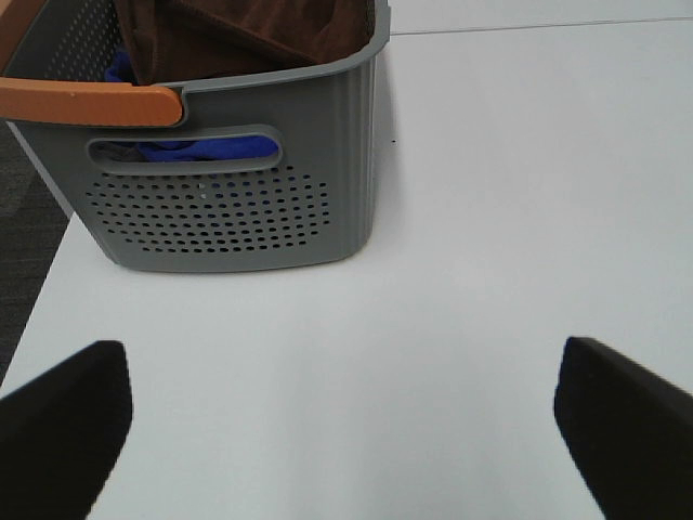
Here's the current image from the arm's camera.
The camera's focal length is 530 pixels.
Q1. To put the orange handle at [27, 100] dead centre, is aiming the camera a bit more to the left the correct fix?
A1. yes

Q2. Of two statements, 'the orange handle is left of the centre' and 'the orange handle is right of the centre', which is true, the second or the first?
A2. the first

